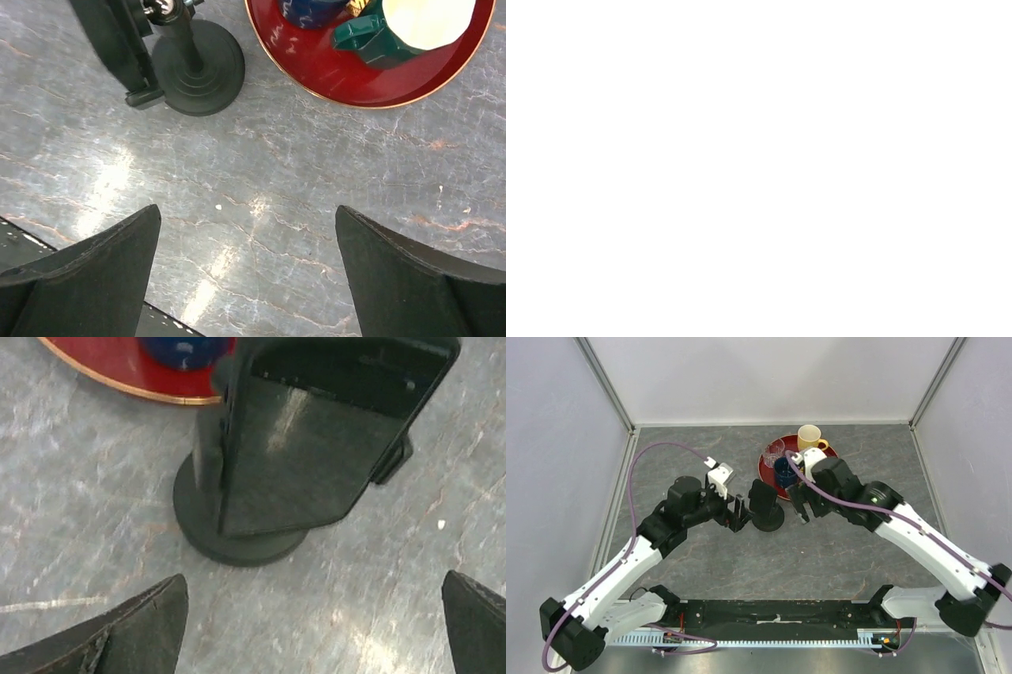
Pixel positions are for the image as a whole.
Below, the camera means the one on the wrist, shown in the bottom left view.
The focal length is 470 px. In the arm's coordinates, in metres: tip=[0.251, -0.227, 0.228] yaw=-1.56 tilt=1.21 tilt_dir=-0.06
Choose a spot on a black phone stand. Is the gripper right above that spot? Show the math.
Black phone stand: at (237, 531)
Going straight down, the gripper lands at: (268, 640)
Error right in the image ~ -0.026 m
Error up in the image ~ 0.048 m
Image right, in the arm's axes = (cos(yaw), sin(yaw)) = (cos(-1.56), sin(-1.56)) = (0.011, -1.000)
Image up, in the arm's axes = (-sin(yaw), cos(yaw)) = (1.000, 0.011)
Move = error right * image right + error up * image up = -0.026 * (0.011, -1.000) + 0.048 * (1.000, 0.011) = (0.048, 0.027) m
Target = tip + move = (0.251, -0.227) + (0.048, 0.027) = (0.299, -0.200) m
Length of the move = sqrt(0.048**2 + 0.027**2) = 0.055 m
Lined up (within 0.02 m)? 0.055 >= 0.02, so no
